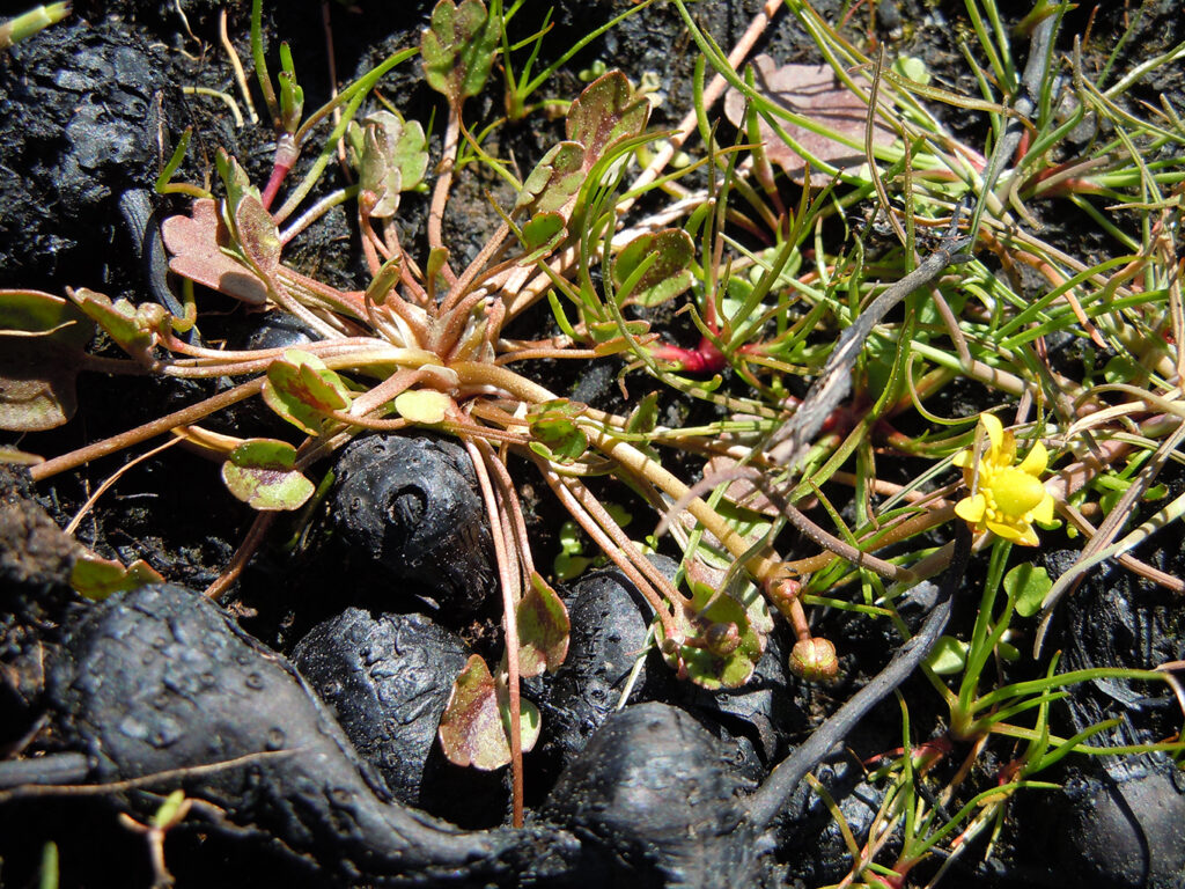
required jaw opening for the dried leaf fragment at (815, 107): 1 cm.
longest extent of the yellow flower at (1005, 486): 1 cm.
depth at the green lobed leaf at (481, 721): 8 cm.
distance from camera to the dried leaf fragment at (815, 107): 10 cm.
